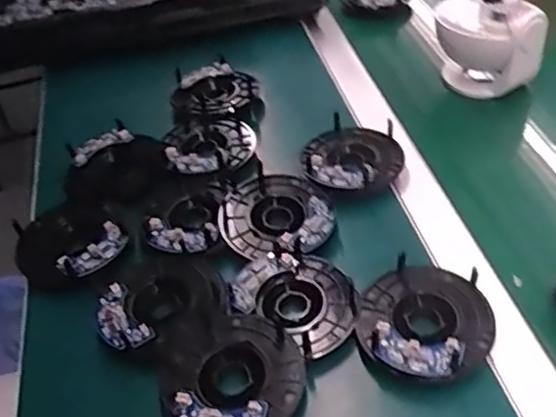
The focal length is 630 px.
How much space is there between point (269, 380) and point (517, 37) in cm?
43.8

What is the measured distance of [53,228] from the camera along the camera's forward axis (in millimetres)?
589

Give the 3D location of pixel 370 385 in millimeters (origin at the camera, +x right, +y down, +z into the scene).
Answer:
(69, 133, 463)

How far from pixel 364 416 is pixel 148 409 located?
15.9cm

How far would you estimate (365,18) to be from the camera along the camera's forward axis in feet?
2.88

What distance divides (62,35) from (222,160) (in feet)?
1.04

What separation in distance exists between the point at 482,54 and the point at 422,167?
14.8 cm

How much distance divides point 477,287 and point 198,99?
39.1 centimetres

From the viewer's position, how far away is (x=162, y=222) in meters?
0.58

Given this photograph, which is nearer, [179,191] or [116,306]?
[116,306]

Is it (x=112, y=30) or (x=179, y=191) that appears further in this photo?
(x=112, y=30)

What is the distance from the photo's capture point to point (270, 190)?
59.1cm

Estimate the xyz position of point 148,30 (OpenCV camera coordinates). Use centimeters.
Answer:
(-17.6, -24.1, 86.8)

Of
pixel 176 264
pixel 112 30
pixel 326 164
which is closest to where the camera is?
pixel 176 264

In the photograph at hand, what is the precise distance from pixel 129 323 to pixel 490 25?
468 millimetres

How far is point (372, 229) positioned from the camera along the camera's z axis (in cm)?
58.2

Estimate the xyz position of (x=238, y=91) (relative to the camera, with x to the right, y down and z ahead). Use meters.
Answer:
(-0.046, -0.135, 0.733)

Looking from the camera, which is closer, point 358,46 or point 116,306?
point 116,306

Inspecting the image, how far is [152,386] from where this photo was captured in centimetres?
47.5

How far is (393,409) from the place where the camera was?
445 millimetres

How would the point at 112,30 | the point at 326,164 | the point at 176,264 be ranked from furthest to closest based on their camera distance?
the point at 112,30 → the point at 326,164 → the point at 176,264

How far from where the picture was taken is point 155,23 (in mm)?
866

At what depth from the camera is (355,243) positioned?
0.57 m
